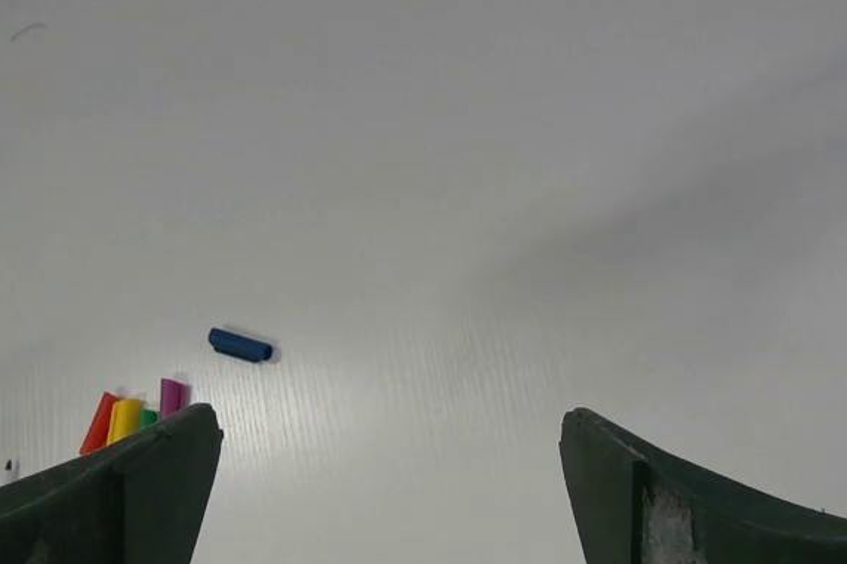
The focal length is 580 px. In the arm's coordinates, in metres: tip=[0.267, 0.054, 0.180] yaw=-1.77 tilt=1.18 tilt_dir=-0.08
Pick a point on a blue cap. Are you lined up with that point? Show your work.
Blue cap: pixel (240, 345)
Going straight down, the gripper lands at: (494, 465)
Gap right in the picture ≈ -0.151 m
Gap up in the picture ≈ 0.074 m
Picture right, in the arm's axes = (cos(yaw), sin(yaw)) = (cos(-1.77), sin(-1.77)) = (-0.198, -0.980)
Picture up, in the arm's axes = (-sin(yaw), cos(yaw)) = (0.980, -0.198)
Move = gap right × picture right + gap up × picture up = -0.151 × (-0.198, -0.980) + 0.074 × (0.980, -0.198) = (0.102, 0.133) m
Target = tip + move = (0.267, 0.054) + (0.102, 0.133) = (0.369, 0.187) m
Length of the move = √(0.102² + 0.133²) = 0.168 m
Lined up (within 0.02 m)? 0.168 ≥ 0.02, so no
